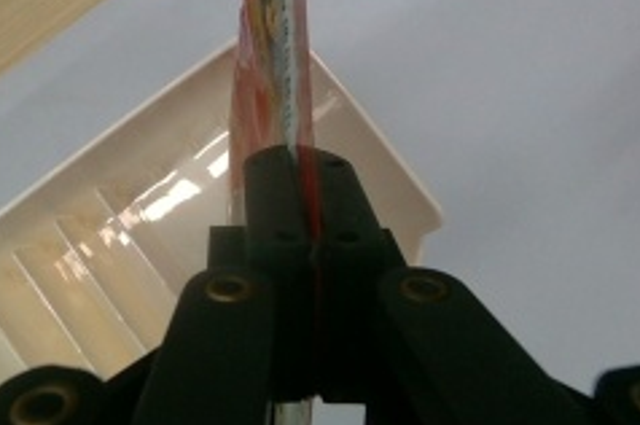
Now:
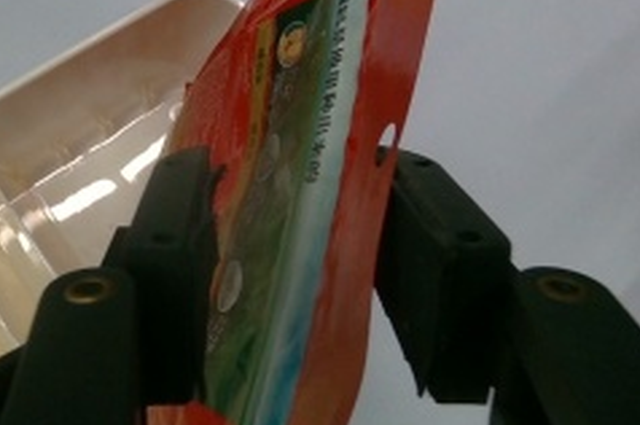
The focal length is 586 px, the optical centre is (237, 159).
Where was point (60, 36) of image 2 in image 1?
[146, 68]
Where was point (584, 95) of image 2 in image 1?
[639, 80]
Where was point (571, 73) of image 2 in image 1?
[624, 61]
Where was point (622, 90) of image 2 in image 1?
out of view
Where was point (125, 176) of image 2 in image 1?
[208, 186]
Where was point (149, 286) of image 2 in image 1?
on the gripper
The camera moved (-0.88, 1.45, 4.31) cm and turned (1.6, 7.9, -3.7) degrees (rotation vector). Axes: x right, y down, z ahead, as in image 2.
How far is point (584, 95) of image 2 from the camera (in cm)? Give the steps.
Match in image 1: (639, 80)
Lens distortion: small
Corrected for the turn = (639, 80) rotated by (-1.6, -7.9, 3.7) degrees = (532, 124)
Disparity in x = 532 - 584 = -52 px
Pixels from centre = 532 - 237 = 295 px
Depth = (focal length * move right - pixels from centre * move ahead) / disparity = (586 * (-0.88) - 295 * 4.31) / (-52) = (-515.68 - 1271.45) / (-52) = -1787.13 / (-52) = 34.4 cm
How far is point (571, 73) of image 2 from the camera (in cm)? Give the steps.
Match in image 1: (624, 61)
Lens distortion: small
Corrected for the turn = (624, 61) rotated by (-1.6, -7.9, 3.7) degrees = (520, 105)
Disparity in x = 520 - 571 = -51 px
Pixels from centre = 520 - 237 = 283 px
Depth = (focal length * move right - pixels from centre * move ahead) / disparity = (586 * (-0.88) - 283 * 4.31) / (-51) = (-515.68 - 1219.73) / (-51) = -1735.41 / (-51) = 34.0 cm
